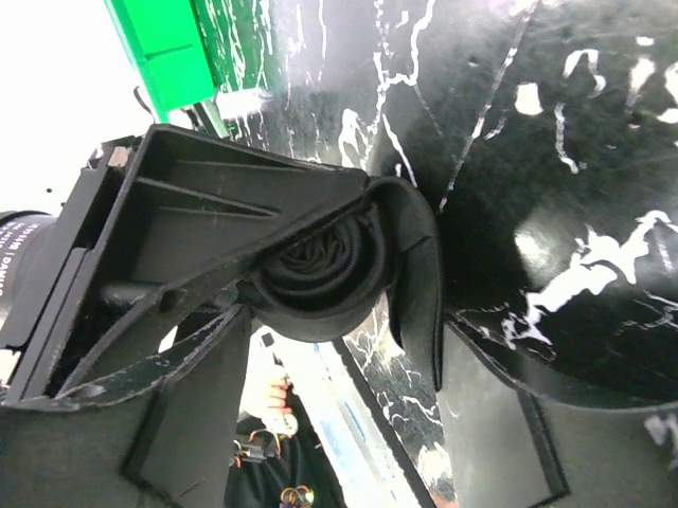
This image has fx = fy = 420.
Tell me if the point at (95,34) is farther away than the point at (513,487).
Yes.
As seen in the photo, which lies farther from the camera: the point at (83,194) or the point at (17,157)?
The point at (17,157).
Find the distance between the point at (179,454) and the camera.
About 7.5 centimeters.
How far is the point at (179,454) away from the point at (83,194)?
About 10.1 centimeters.
